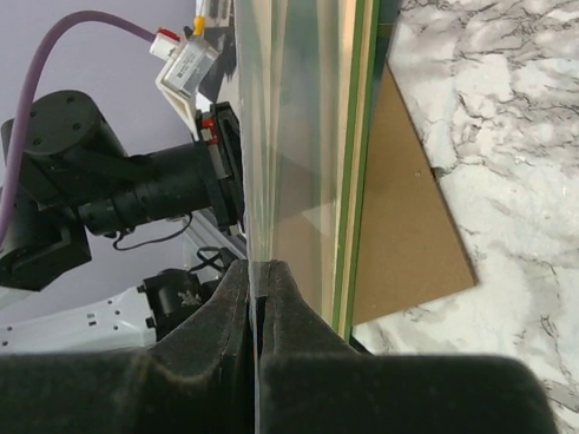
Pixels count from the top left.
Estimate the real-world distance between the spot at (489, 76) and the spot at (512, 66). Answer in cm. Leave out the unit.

1.6

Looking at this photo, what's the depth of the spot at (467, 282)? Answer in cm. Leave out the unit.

32.4

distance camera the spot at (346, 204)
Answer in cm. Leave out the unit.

41.6

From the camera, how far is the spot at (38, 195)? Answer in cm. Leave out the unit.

33.3

